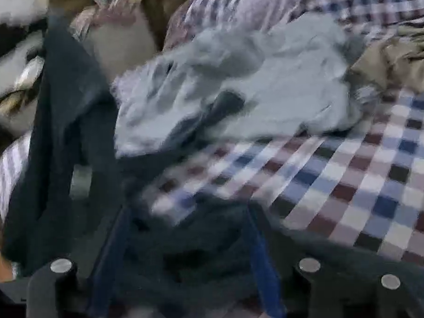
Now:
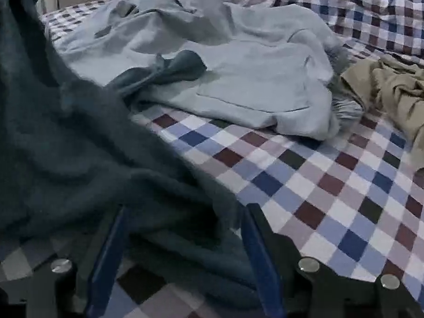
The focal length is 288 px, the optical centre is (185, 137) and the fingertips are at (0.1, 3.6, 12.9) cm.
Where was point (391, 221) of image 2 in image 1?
[419, 178]
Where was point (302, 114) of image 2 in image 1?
[325, 114]
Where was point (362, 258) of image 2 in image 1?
[395, 216]
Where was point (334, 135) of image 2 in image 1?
[357, 121]
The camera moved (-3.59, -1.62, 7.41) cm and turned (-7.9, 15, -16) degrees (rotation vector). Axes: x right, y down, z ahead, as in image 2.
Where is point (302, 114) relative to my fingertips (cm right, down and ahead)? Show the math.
Match in image 1: (325, 114)
Lens distortion: too large to triangulate
Depth ≈ 32.2 cm
Right of the camera ≈ 14.0 cm
Down from the camera ≈ -2.8 cm
Offset = (right, down, depth) − fingertips = (14.0, -2.8, 32.2) − (0.1, 3.6, 12.9) = (13.9, -6.4, 19.3) cm
Between the fingers? no
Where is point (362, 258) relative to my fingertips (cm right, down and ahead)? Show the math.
Match in image 1: (395, 216)
Lens distortion: significant, but it mostly cancels in the depth
Without the rotation = (395, 216) rotated by (7.9, -15, 16) degrees = (273, 204)
Shift in x = 273 − 362 = -89 px
Pixels from centre = 273 − 185 = 88 px
Depth = (focal length × move right − pixels from centre × move ahead) / shift = (288 × (-3.59) − 88 × 7.41) / (-89) = (-1033.92 − 652.08) / (-89) = -1686 / (-89) = 18.9 cm
Right of the camera ≈ 14.7 cm
Down from the camera ≈ 10.0 cm
Offset = (right, down, depth) − fingertips = (14.7, 10.0, 18.9) − (0.1, 3.6, 12.9) = (14.6, 6.4, 6.0) cm
Between the fingers? no
